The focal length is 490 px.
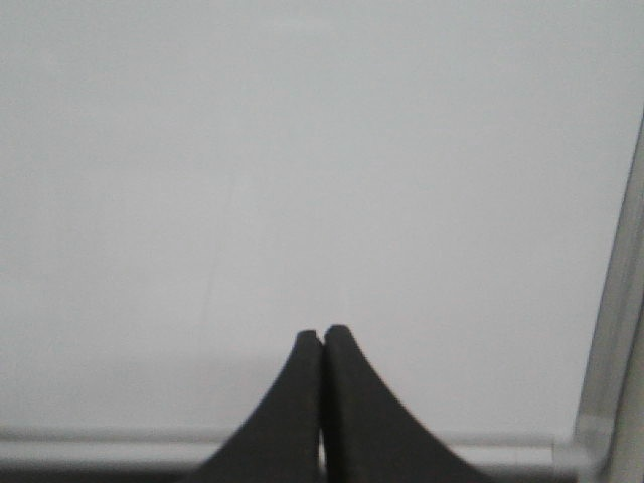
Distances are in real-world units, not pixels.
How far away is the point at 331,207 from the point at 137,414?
20.8 cm

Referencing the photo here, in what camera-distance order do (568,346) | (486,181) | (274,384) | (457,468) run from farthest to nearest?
(568,346) > (486,181) > (274,384) > (457,468)

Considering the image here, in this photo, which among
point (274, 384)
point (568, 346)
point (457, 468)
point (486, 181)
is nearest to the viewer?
point (457, 468)

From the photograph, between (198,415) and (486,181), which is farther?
(198,415)

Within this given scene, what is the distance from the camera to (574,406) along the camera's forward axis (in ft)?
1.236

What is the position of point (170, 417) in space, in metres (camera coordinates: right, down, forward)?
(-0.114, 0.136, 0.363)

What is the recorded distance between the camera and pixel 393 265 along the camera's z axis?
33.3 centimetres

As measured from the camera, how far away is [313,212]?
1.045ft

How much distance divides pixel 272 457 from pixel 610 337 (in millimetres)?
359

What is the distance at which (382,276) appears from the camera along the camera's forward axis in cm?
33.6

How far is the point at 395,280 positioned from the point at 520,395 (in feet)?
0.448

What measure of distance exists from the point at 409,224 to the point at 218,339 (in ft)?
0.505

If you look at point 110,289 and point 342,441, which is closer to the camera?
point 342,441

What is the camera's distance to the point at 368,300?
34.2 centimetres

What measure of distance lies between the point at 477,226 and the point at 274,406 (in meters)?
0.267

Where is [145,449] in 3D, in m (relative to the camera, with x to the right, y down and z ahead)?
(-0.132, 0.160, 0.365)

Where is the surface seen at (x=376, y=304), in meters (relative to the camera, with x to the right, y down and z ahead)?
(0.035, 0.051, 0.343)

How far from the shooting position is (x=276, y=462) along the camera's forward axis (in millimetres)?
65

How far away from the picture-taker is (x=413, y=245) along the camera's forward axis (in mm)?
329

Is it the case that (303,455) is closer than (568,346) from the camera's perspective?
Yes

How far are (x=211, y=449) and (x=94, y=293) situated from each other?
0.143 metres

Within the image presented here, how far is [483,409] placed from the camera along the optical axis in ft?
1.224

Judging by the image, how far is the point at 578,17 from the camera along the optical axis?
0.949ft
